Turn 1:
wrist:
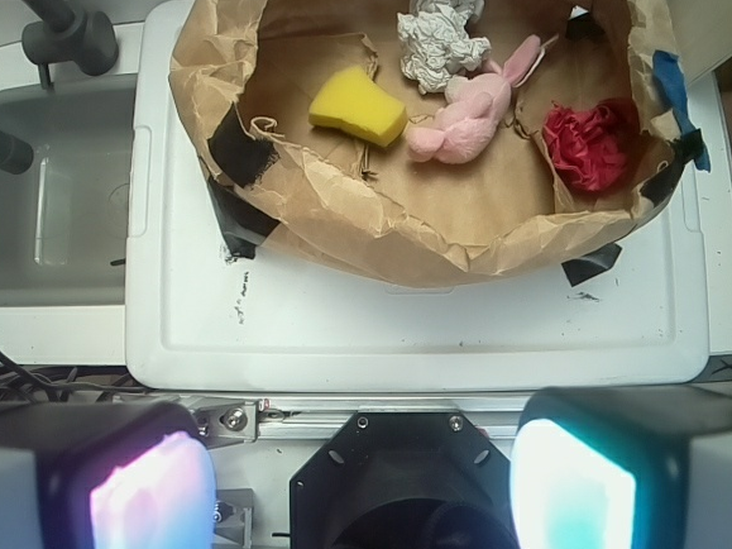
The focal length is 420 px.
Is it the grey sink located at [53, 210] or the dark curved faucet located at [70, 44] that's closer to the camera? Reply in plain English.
I'd say the dark curved faucet.

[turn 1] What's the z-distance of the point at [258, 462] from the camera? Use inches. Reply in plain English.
12 inches, roughly.

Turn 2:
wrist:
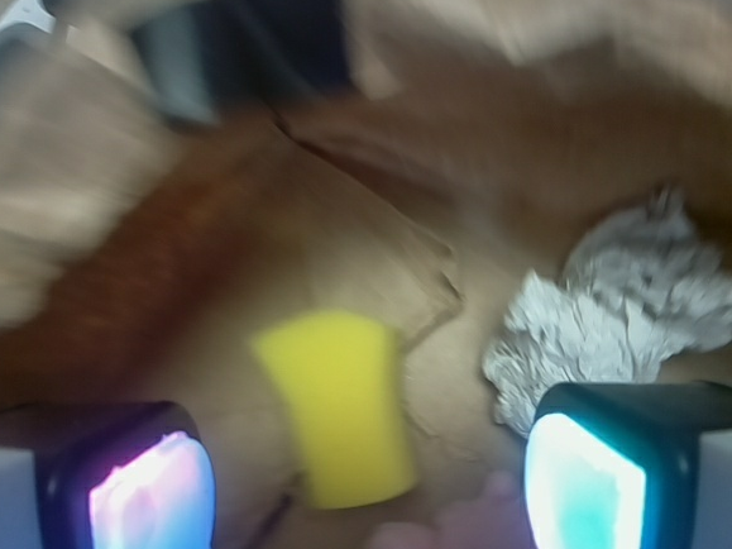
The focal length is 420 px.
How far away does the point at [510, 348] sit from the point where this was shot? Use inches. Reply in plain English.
5 inches or so.

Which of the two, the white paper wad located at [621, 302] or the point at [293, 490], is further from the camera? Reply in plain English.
I think the point at [293, 490].

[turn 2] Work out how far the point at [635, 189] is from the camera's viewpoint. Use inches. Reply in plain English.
Roughly 5 inches from the viewpoint.

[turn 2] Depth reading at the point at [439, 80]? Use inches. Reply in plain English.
Maybe 3 inches.

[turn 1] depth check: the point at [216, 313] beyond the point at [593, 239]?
Yep

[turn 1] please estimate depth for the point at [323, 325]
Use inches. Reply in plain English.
About 11 inches from the camera.

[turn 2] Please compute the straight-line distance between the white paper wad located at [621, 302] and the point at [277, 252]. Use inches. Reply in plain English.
The distance is about 5 inches.

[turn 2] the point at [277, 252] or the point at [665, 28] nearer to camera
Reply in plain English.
It's the point at [665, 28].

